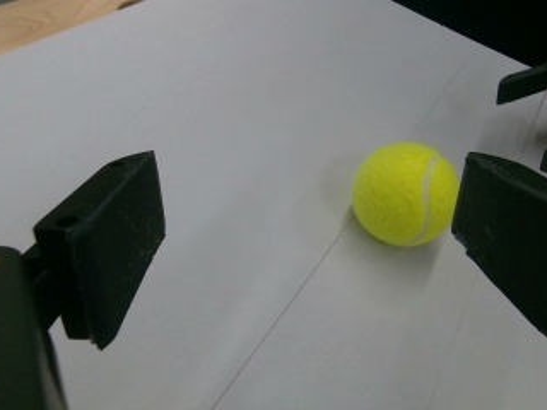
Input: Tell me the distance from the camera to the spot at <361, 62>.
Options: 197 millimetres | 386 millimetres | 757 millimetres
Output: 386 millimetres
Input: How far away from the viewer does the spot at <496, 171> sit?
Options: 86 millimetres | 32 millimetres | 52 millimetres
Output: 86 millimetres
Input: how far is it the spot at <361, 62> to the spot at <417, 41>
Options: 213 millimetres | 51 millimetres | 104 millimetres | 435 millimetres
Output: 104 millimetres
